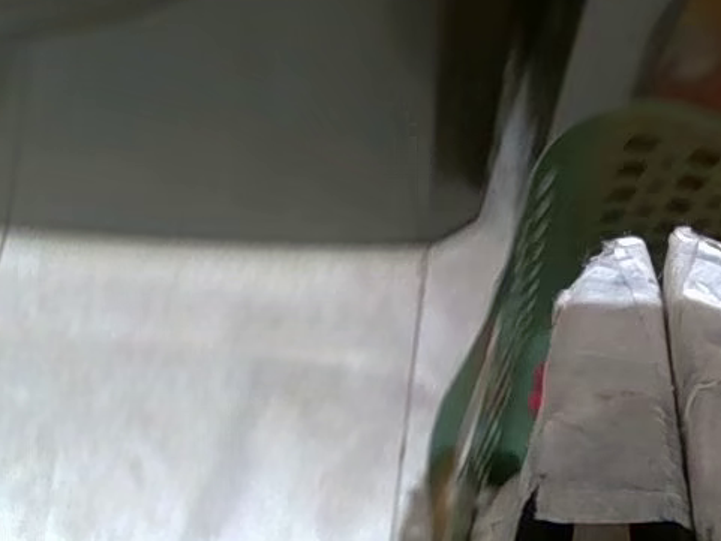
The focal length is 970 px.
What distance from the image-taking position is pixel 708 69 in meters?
0.51

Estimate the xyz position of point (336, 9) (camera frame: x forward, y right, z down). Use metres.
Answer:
(0.556, -0.011, -0.144)

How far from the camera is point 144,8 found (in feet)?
1.86

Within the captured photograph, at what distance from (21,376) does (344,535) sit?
0.28m

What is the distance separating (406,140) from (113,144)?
197 mm

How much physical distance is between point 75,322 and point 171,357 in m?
0.08

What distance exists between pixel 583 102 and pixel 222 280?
37.2 centimetres

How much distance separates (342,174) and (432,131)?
0.09m

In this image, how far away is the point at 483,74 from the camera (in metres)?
0.62

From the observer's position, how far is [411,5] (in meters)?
0.55

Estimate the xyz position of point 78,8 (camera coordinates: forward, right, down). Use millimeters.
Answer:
(575, -147, -141)

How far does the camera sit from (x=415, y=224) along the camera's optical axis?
804 millimetres

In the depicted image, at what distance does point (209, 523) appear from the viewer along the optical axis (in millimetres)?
775

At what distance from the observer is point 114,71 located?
24.68 inches

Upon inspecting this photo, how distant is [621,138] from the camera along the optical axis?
56.9 cm

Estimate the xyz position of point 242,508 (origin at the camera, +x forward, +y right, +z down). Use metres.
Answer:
(0.778, -0.087, 0.184)

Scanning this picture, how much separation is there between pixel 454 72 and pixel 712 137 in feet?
0.54

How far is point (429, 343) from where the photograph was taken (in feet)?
2.70
